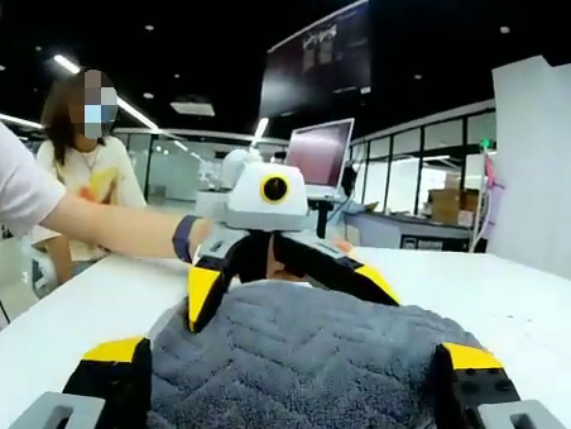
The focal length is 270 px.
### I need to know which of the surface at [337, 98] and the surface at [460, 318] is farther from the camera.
The surface at [337, 98].

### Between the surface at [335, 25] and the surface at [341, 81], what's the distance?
About 22.8 cm.

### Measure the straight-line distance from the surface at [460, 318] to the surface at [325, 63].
About 77.5 cm.

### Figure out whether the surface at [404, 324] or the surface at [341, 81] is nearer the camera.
The surface at [404, 324].

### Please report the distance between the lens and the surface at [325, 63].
About 74.8 cm.

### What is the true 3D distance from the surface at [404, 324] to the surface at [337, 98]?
About 71.0 cm.

